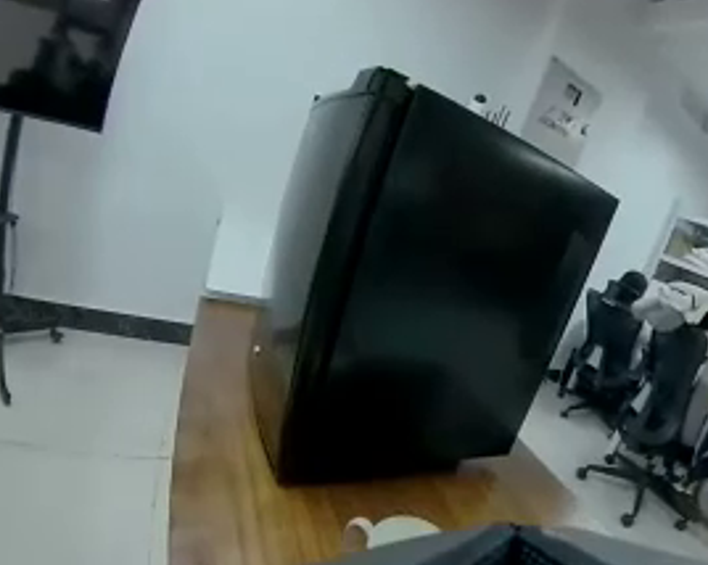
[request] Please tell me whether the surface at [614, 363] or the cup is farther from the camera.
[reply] The surface at [614, 363]
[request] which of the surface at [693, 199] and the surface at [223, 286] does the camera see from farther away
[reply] The surface at [693, 199]
